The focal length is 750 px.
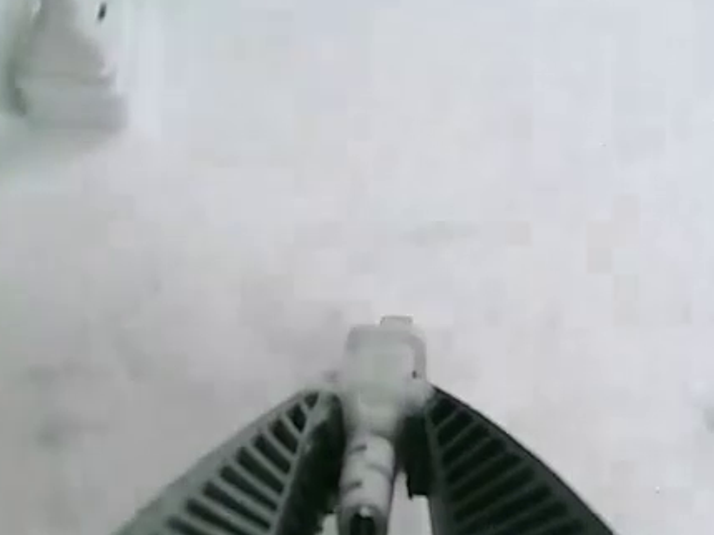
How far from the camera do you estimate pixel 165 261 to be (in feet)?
0.738

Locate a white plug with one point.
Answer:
(381, 363)

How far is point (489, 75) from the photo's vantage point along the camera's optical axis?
0.258m

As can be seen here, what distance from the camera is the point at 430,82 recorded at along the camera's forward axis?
0.254 metres

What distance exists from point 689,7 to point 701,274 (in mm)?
106

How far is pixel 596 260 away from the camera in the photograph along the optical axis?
24.8 cm

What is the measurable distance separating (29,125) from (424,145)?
12.1 centimetres

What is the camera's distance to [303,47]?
0.819 ft

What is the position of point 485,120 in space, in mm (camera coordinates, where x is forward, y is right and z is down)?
(254, 44, -50)

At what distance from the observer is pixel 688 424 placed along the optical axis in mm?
238

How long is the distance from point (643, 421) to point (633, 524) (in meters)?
0.031

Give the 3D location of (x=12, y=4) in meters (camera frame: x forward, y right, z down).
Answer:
(0.237, -0.107, -0.082)

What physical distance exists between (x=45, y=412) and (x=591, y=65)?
21.0 centimetres

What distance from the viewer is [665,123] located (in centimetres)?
26.6

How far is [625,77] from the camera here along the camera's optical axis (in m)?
0.268

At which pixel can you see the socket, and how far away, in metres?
[65,63], 0.221 metres
